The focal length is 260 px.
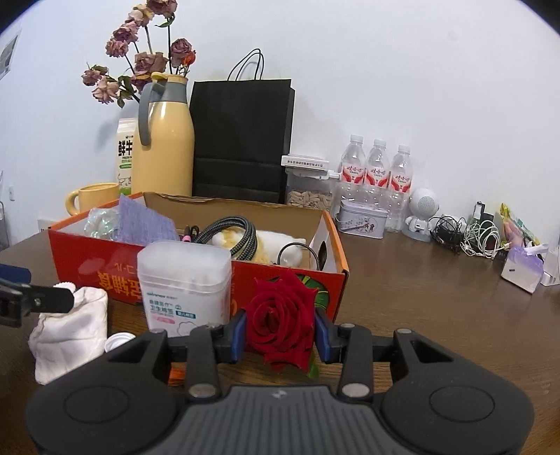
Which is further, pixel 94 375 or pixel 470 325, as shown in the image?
pixel 470 325

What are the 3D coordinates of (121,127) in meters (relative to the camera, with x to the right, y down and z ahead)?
(-0.398, -0.311, 0.506)

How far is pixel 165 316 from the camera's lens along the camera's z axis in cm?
16.7

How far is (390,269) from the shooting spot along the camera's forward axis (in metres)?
0.397

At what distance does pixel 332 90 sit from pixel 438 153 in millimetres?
329

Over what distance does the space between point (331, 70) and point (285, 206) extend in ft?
1.451

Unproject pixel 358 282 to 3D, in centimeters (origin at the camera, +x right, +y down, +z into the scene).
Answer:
(10.6, 4.1, 34.2)

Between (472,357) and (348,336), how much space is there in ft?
0.707

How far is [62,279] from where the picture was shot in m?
0.234

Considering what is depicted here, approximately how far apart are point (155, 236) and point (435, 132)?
2.291 ft

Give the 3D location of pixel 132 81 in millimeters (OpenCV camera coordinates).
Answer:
(-342, -396, 431)

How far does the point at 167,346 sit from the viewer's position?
8.6cm

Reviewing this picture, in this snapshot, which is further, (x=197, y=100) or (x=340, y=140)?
(x=340, y=140)

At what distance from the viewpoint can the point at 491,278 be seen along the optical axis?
0.404 m

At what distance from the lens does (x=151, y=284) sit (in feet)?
0.522

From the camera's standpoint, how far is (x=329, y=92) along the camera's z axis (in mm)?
570

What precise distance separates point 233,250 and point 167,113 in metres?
0.368

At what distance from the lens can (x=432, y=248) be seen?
54.4cm

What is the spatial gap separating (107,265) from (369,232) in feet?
1.631

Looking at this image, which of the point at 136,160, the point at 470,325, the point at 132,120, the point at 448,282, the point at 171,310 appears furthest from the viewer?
the point at 132,120

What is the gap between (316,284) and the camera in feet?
0.652

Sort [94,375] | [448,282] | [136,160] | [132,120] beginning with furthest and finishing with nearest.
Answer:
[132,120], [136,160], [448,282], [94,375]

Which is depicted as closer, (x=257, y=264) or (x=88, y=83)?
(x=257, y=264)
